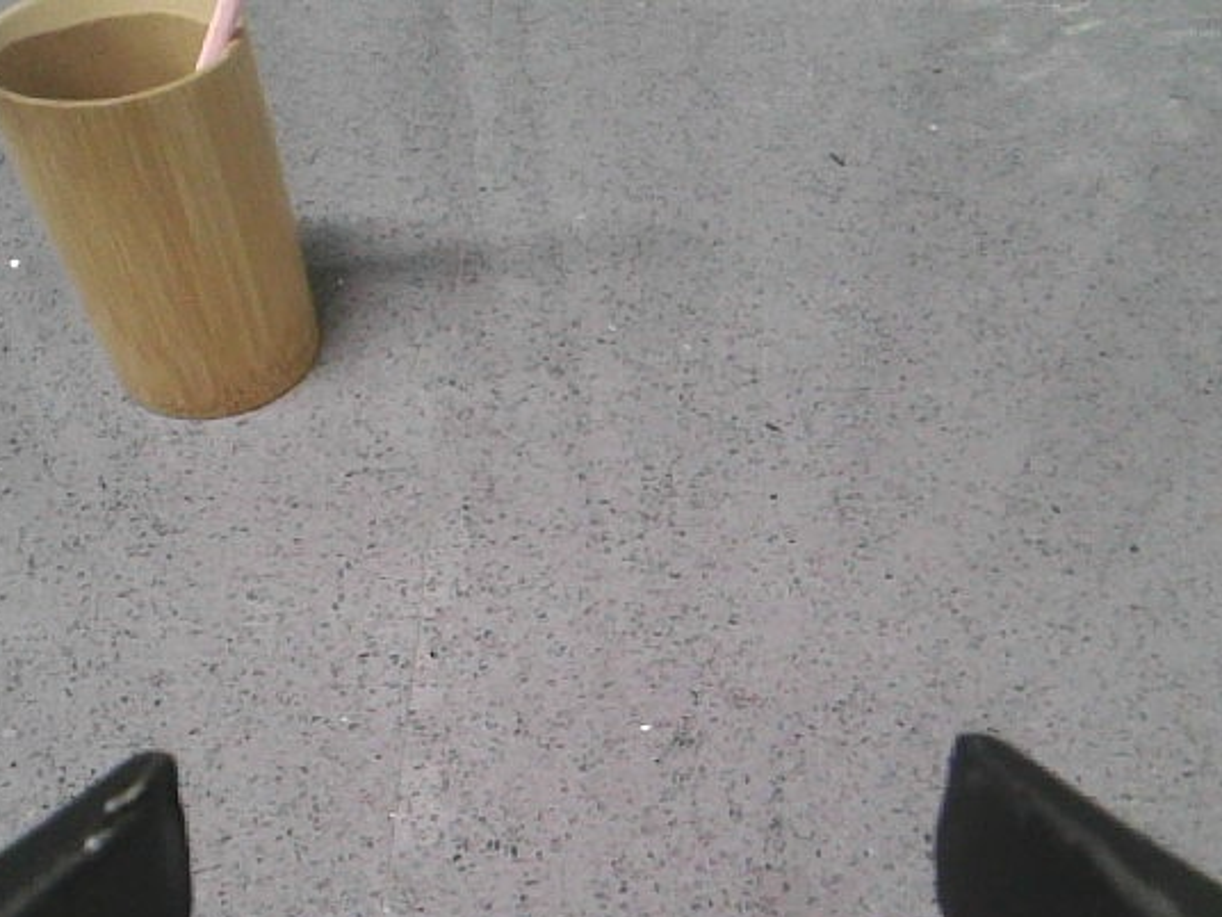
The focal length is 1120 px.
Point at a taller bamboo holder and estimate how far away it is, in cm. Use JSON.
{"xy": [144, 158], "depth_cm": 33.2}
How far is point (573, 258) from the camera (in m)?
0.479
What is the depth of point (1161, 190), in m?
0.499
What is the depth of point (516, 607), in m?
0.365
